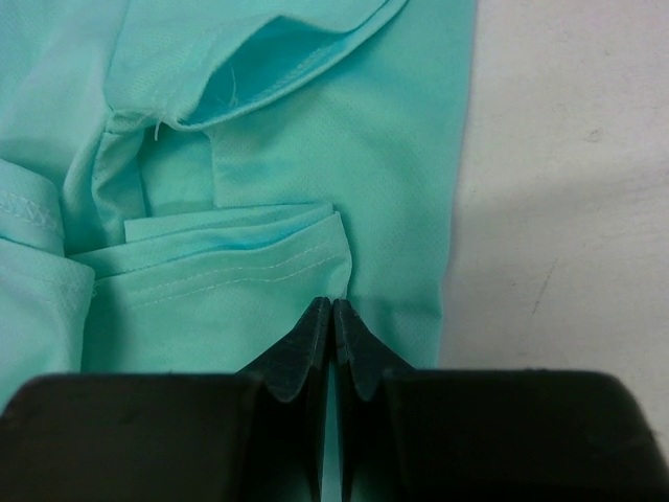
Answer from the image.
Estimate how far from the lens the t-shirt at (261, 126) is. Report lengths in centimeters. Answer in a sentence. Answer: The t-shirt at (261, 126) has a depth from the camera of 15.9 cm.
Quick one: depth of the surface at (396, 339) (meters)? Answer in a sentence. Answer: The range from the camera to the surface at (396, 339) is 0.150 m.
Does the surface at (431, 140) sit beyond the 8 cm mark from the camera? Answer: Yes
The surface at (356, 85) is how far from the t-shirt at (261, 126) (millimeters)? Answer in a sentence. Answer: Going straight from the t-shirt at (261, 126) to the surface at (356, 85) covers 39 mm.
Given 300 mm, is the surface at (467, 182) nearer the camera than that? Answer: Yes
